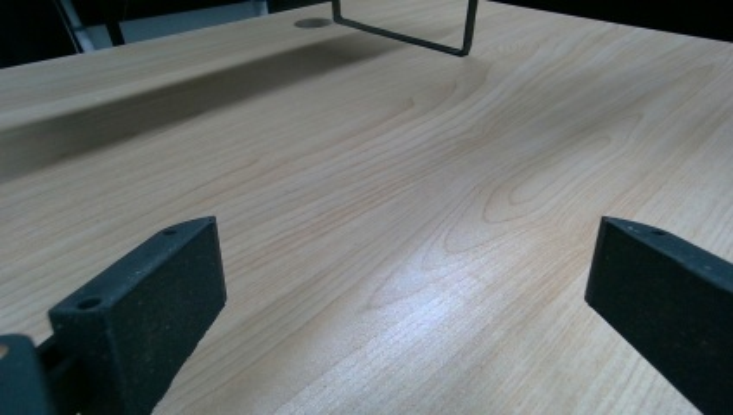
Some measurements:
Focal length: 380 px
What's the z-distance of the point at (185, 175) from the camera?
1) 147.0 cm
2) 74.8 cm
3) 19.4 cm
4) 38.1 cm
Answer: 3) 19.4 cm
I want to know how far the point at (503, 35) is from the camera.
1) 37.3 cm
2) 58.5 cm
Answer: 1) 37.3 cm
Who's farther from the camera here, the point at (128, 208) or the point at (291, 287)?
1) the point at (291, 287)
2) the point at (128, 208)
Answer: 2) the point at (128, 208)
